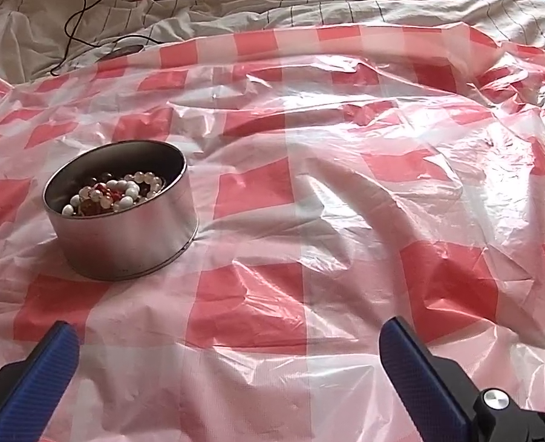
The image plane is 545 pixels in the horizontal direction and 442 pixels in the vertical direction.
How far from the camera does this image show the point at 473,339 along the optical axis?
0.155 metres

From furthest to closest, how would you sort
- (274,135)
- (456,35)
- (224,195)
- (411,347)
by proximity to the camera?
(456,35), (274,135), (224,195), (411,347)

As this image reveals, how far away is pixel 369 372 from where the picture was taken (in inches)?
6.10

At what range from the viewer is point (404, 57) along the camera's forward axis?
425 mm

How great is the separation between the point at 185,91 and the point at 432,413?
0.397 m

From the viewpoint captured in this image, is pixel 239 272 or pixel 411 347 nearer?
pixel 411 347

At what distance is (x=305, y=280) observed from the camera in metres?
0.195

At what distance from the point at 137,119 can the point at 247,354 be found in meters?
0.277

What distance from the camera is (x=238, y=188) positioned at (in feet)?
0.882

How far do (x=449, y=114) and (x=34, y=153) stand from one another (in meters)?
0.414

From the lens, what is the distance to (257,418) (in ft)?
0.465

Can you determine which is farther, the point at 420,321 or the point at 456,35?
the point at 456,35

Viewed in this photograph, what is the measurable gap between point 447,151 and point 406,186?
7.0 cm

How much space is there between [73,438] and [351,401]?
0.129m

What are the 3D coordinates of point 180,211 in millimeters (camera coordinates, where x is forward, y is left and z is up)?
(221, 55, 6)

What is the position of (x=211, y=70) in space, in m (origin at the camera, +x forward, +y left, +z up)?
(0.416, 0.070, 0.180)

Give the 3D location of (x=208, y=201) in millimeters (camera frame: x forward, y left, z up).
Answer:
(263, 45, 14)

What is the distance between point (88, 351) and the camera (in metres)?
0.165

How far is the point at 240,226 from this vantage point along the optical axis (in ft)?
0.771

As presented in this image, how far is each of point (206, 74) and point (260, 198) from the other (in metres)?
0.234

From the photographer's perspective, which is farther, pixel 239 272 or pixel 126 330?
pixel 239 272

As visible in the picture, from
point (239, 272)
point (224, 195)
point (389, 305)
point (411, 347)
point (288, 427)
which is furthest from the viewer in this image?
point (224, 195)

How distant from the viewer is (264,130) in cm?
33.4
